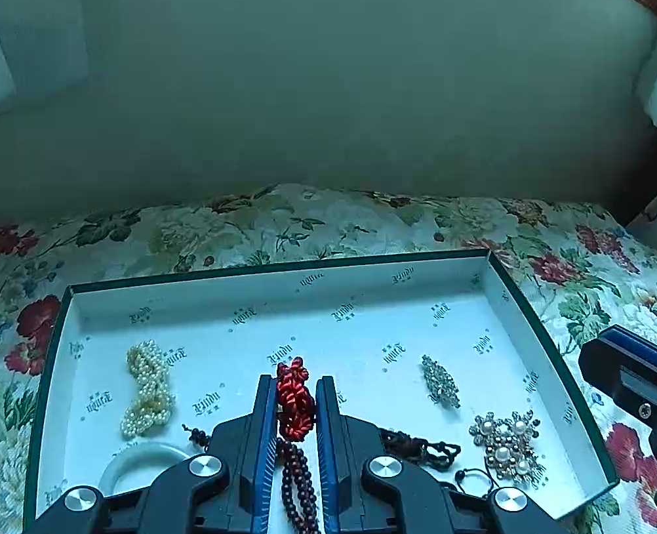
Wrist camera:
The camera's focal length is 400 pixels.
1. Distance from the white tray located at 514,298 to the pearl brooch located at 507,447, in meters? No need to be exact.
0.12
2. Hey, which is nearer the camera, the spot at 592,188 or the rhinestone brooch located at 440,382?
rhinestone brooch located at 440,382
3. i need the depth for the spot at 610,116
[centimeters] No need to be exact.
52
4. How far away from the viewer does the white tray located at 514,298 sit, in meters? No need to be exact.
0.29
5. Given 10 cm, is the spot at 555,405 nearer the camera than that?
No.
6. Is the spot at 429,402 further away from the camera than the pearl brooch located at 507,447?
Yes.
